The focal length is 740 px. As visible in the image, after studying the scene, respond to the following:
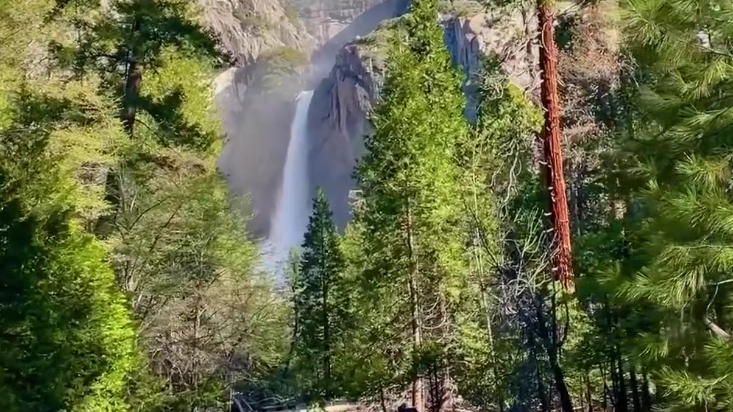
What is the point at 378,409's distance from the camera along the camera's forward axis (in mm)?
12457

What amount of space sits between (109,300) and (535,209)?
4.59 m

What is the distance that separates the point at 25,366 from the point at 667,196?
16.4 ft

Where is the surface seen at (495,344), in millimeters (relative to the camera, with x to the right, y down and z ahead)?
(1477, 1581, 8425)

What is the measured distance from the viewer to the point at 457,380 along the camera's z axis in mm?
10341

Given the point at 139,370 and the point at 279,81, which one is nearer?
the point at 139,370

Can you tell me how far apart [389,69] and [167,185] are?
4.19 metres

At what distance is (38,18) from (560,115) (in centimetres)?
703

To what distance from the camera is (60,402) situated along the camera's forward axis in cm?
649

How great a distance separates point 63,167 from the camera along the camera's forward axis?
7709 millimetres

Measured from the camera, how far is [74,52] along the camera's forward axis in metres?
8.57

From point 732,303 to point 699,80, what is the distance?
4.41 feet

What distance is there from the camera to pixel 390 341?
11524 mm

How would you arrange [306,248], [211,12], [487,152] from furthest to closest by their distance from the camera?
[211,12]
[306,248]
[487,152]

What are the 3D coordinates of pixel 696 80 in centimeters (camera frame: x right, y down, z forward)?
(201, -77, 449)

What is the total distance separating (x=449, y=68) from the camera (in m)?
13.9

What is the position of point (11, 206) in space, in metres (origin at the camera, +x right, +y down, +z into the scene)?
(-2.95, 0.01, 6.14)

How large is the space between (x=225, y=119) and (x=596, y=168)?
6029 centimetres

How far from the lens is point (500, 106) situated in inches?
346

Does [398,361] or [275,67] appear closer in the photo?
[398,361]

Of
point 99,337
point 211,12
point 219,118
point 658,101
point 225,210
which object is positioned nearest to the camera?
point 658,101

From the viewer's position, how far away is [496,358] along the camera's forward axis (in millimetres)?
8277

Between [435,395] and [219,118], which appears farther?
[219,118]
